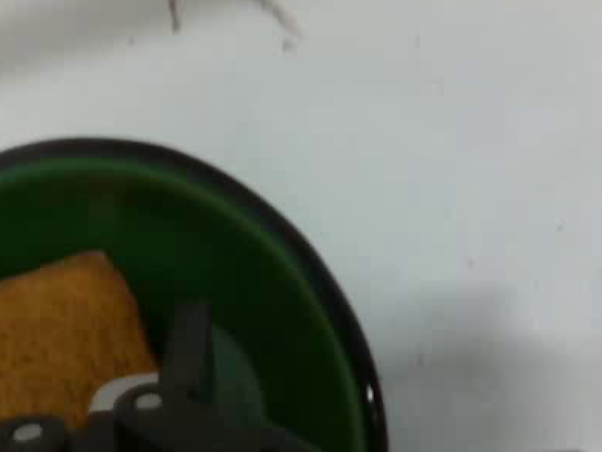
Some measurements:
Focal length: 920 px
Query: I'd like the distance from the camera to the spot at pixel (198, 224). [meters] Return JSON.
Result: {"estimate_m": 0.23}
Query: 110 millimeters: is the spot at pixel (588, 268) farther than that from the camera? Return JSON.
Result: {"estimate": true}
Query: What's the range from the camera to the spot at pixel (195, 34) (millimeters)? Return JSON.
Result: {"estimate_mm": 251}
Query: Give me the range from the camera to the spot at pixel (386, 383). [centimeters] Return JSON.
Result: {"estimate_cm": 25}
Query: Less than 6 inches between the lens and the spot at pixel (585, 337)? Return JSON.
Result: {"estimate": false}
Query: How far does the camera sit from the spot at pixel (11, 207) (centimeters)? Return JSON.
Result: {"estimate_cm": 22}
